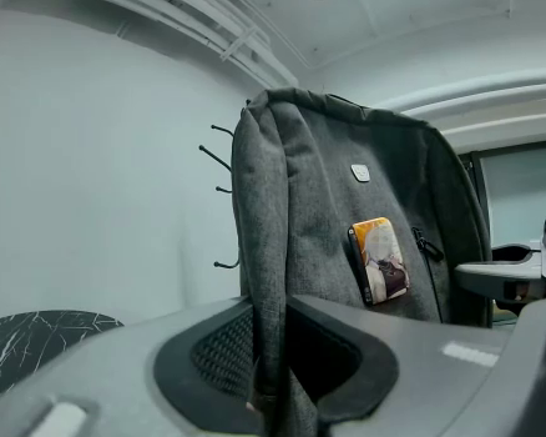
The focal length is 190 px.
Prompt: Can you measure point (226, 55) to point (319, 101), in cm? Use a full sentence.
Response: In the real scene, point (226, 55) and point (319, 101) are separated by 176.6 cm, point to point.

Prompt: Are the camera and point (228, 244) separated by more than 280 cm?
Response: Nope

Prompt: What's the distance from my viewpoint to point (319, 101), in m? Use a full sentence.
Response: In this image, the depth of point (319, 101) is roughly 0.169 m.

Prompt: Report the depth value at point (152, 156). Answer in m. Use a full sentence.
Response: From where the picture was taken, point (152, 156) is about 1.107 m away.

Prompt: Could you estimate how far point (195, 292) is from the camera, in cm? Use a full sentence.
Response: The distance between the lens and point (195, 292) is 129.2 cm.

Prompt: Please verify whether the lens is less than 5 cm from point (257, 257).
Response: Nope

